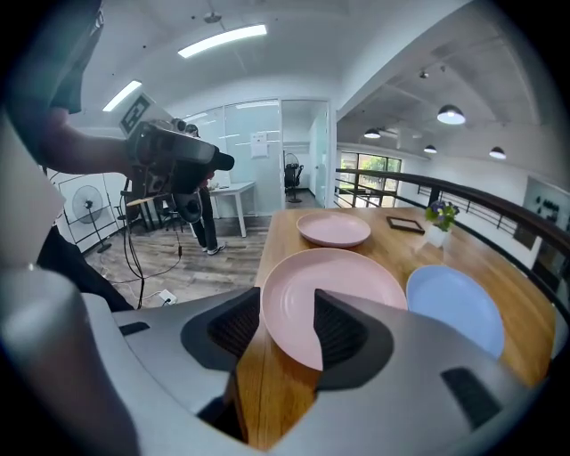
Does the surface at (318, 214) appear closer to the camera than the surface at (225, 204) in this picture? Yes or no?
yes
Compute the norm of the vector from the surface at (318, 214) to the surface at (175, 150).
0.51 meters
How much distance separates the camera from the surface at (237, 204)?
1.85 meters
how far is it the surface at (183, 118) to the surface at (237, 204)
2.55 meters
